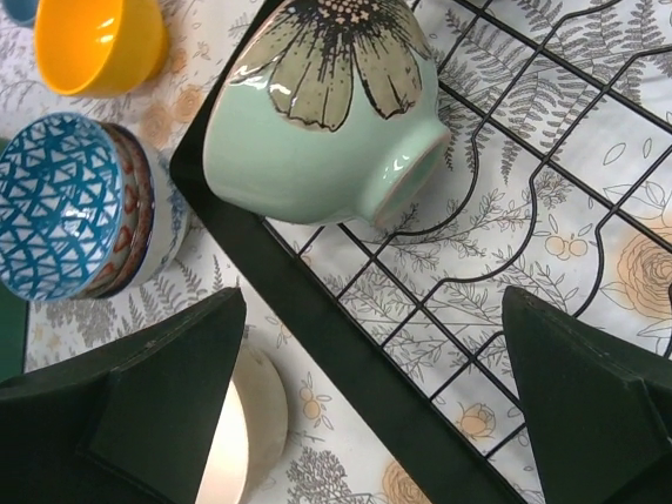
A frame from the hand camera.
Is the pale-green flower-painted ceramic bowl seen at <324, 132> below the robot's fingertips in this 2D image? No.
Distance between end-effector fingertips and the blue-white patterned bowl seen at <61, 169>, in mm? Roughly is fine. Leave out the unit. 285
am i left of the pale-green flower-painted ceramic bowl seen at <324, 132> No.
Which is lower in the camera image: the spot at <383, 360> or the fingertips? The spot at <383, 360>.
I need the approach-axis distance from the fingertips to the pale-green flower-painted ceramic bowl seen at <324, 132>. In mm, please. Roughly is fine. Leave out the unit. 50
